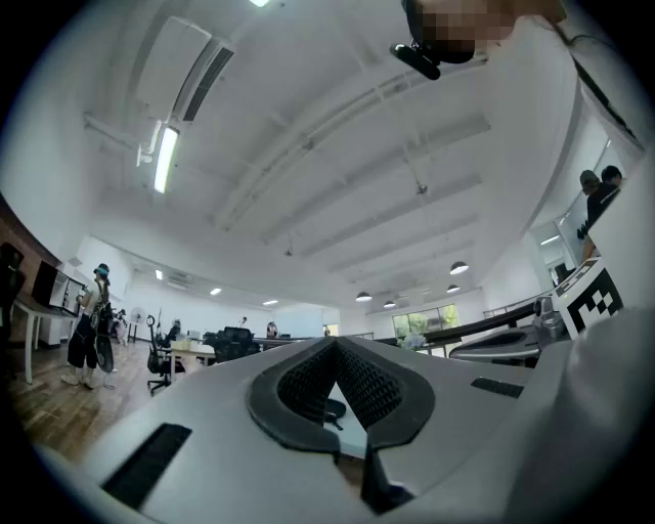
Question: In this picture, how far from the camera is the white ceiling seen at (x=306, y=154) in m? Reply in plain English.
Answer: Judging by eye, the white ceiling seen at (x=306, y=154) is 2.01 m from the camera.

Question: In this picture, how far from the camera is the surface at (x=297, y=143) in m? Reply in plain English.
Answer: Judging by eye, the surface at (x=297, y=143) is 1.86 m from the camera.

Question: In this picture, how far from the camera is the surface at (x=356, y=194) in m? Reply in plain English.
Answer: Judging by eye, the surface at (x=356, y=194) is 2.99 m from the camera.

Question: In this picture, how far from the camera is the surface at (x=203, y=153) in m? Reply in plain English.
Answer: Judging by eye, the surface at (x=203, y=153) is 1.70 m from the camera.

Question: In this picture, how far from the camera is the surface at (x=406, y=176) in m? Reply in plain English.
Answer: Judging by eye, the surface at (x=406, y=176) is 2.58 m from the camera.

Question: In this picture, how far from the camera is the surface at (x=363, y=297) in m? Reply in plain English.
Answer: Judging by eye, the surface at (x=363, y=297) is 4.92 m from the camera.

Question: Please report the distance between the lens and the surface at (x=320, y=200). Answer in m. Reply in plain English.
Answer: From the viewpoint of this photo, the surface at (x=320, y=200) is 3.07 m away.

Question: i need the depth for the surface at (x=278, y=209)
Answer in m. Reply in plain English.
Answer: The surface at (x=278, y=209) appears at a camera distance of 3.16 m.

